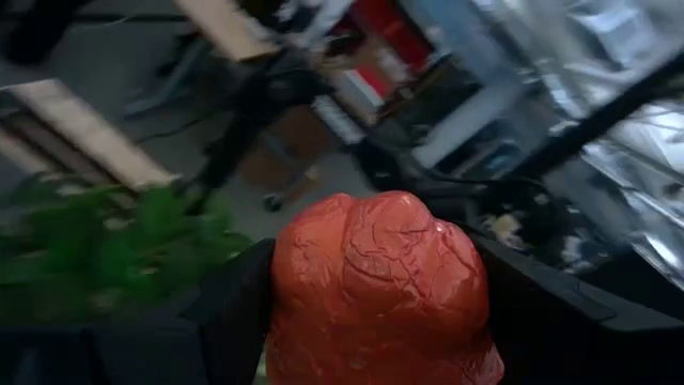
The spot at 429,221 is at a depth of 0.09 m.
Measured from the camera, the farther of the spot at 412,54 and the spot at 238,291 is the spot at 412,54.
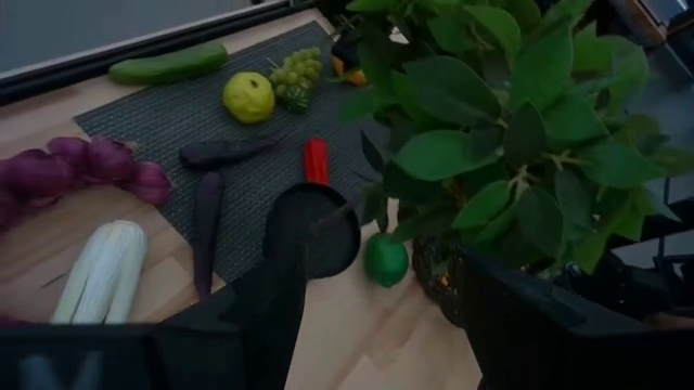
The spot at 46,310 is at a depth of 0.35 m.
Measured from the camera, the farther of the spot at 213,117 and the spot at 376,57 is the spot at 213,117.
